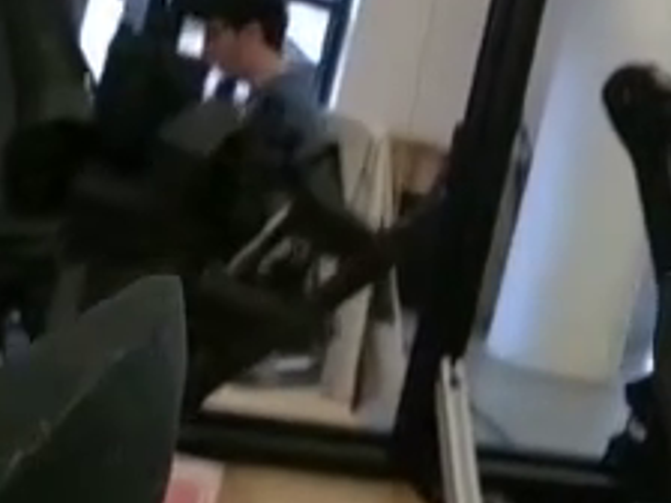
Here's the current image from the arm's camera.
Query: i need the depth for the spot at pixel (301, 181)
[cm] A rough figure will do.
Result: 57 cm
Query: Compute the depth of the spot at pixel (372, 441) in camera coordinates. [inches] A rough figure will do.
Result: 33 in
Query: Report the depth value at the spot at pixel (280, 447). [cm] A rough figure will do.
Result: 79 cm
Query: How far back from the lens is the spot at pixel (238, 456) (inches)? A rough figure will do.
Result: 31 in
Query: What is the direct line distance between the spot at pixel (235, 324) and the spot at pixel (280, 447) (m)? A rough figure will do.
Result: 0.29 m
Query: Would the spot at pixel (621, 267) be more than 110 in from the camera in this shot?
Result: yes
